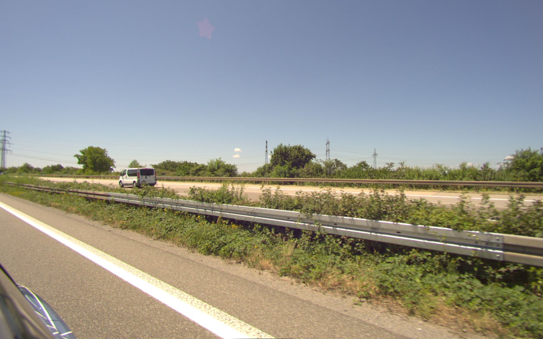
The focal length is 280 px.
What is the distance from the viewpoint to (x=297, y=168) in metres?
31.7

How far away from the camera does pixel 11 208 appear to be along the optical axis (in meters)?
12.3

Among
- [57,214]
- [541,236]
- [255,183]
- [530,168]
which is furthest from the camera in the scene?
[255,183]

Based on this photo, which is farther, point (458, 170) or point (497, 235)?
point (458, 170)

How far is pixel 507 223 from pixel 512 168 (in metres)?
21.2

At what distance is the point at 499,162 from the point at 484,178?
1.49 meters

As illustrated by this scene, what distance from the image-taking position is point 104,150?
71.3 metres

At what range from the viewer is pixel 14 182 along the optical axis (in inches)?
965

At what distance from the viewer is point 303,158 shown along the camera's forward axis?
31.6 metres

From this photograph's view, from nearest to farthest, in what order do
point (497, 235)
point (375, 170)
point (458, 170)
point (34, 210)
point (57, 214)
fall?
point (497, 235) < point (57, 214) < point (34, 210) < point (458, 170) < point (375, 170)

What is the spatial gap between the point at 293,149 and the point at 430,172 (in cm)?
1467

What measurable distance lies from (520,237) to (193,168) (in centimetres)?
4434

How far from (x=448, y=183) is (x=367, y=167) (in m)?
8.71

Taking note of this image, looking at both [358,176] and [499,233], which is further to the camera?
[358,176]

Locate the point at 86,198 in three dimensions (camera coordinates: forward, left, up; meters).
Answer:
(13.29, 8.51, -1.36)

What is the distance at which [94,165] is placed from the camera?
70025 mm

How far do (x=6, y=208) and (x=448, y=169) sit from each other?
27175 mm

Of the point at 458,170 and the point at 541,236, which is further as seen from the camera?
the point at 458,170

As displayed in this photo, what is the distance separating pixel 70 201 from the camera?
12.7 m

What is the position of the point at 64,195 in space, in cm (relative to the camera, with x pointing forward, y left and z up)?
(1462, 1050, -134)

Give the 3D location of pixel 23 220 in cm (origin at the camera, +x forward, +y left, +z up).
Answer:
(942, 815, -167)

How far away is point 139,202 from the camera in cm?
921

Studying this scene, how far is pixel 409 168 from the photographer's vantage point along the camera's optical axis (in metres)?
23.6
